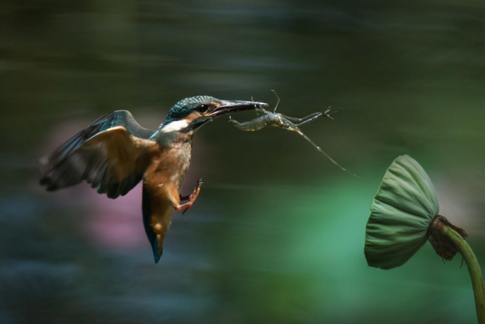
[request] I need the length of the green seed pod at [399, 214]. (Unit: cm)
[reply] 7.8cm.
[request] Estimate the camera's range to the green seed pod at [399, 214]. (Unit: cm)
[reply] 56.3cm.
